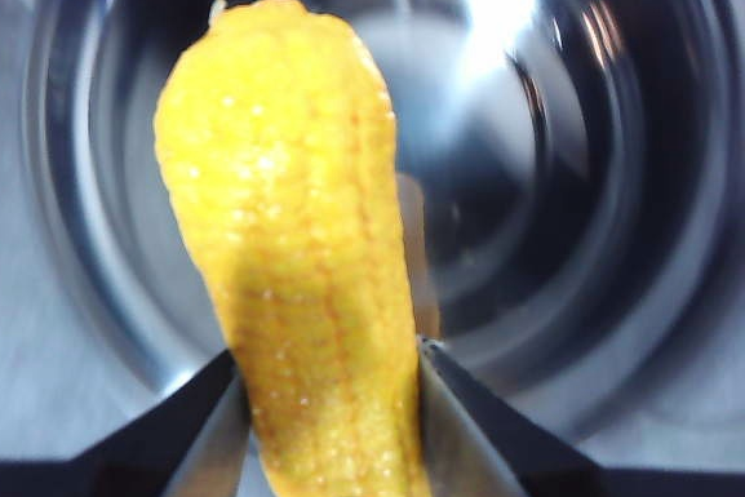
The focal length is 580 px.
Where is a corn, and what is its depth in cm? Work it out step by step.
Position in the image: (300, 322)
Endpoints: (208, 289), (405, 268)
Span in the image = √((405 - 208)² + (289 - 268)²) = 198 px
Real span ≈ 3.8 cm
Depth = focal length · real span / span in the image = 580 · 3.8 / 198 = 11.1 cm
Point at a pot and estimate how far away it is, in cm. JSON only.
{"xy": [539, 192], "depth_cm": 26.7}
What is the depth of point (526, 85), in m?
0.27
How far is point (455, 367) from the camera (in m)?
0.11
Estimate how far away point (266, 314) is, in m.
0.11
